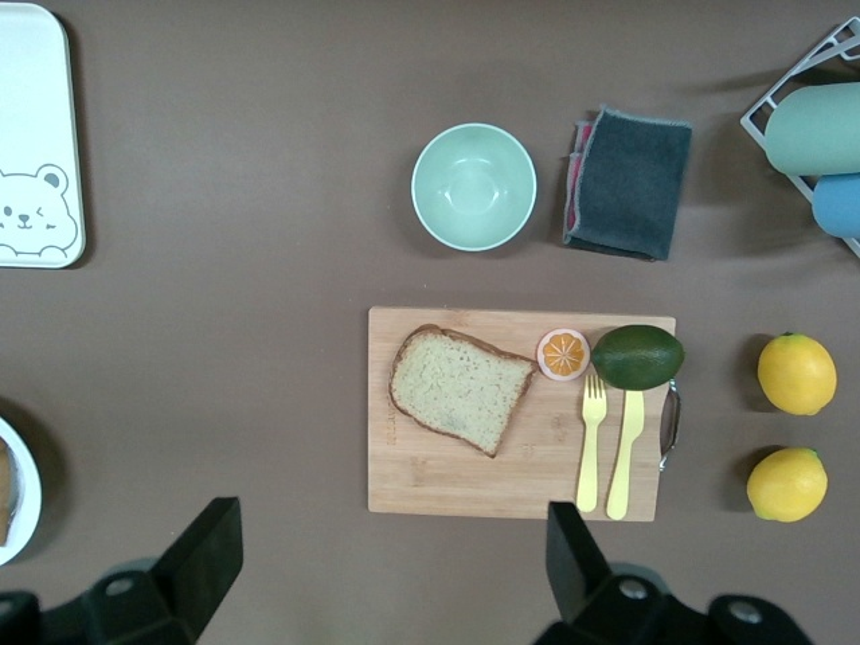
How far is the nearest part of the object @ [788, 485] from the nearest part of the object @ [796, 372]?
4 centimeters

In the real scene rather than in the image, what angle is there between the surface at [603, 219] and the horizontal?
26°

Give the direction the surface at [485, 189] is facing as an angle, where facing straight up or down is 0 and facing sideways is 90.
12°

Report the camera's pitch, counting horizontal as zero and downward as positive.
81°

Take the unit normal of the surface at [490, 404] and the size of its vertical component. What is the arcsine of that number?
87°

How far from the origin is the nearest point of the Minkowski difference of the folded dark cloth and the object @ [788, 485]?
24 centimeters

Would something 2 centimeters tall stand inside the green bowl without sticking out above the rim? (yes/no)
Yes

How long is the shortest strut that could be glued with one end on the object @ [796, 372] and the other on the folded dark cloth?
14 centimeters

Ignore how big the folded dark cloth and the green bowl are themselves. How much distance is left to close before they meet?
4 centimeters

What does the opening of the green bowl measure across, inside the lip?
11 centimeters

